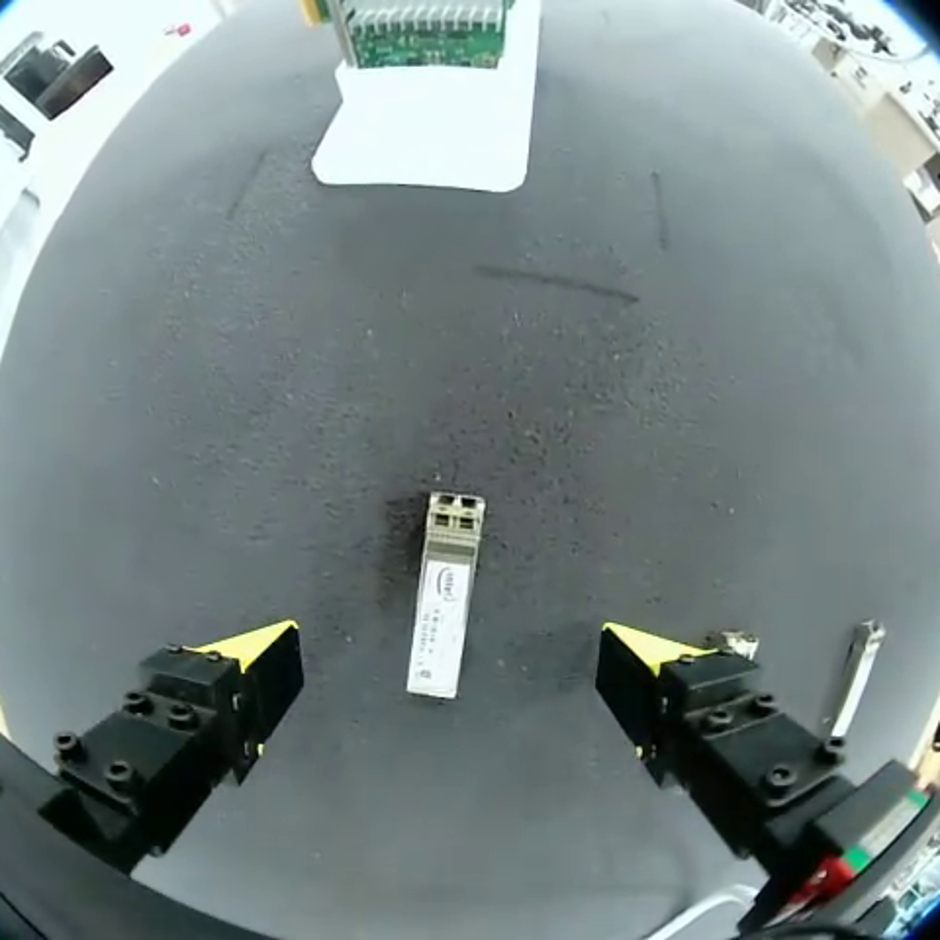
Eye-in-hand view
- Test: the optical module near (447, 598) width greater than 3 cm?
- no
